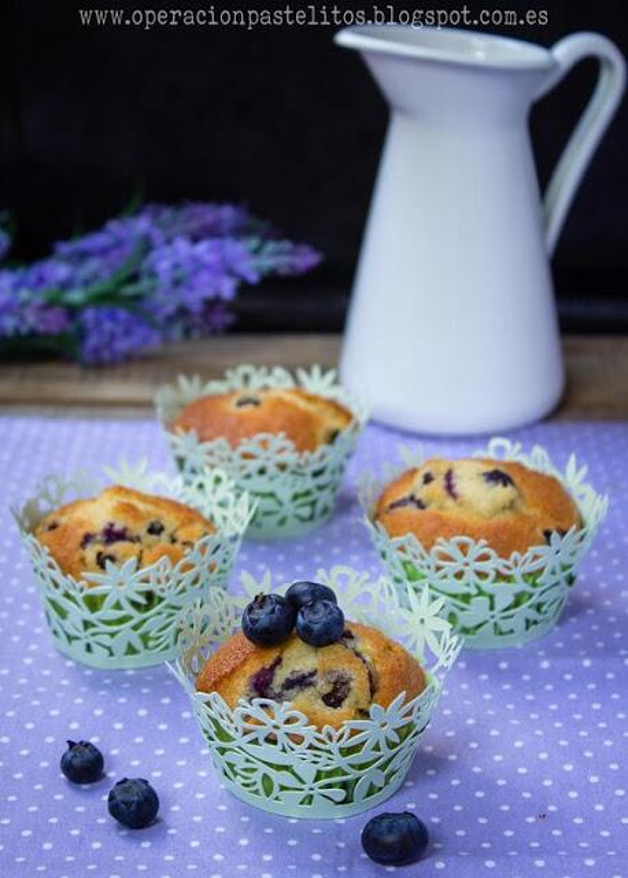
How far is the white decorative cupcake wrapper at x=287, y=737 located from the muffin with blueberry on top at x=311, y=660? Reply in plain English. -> About 0.026 metres.
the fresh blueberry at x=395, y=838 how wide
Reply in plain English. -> The fresh blueberry at x=395, y=838: about 0.018 metres.
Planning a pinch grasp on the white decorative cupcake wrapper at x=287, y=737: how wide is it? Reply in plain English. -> About 0.076 metres, judging by the image.
